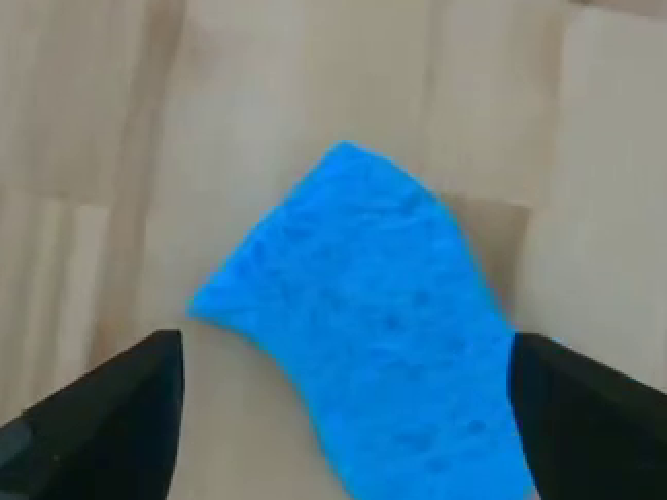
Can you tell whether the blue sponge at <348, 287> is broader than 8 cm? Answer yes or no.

No

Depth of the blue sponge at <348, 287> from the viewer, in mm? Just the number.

184

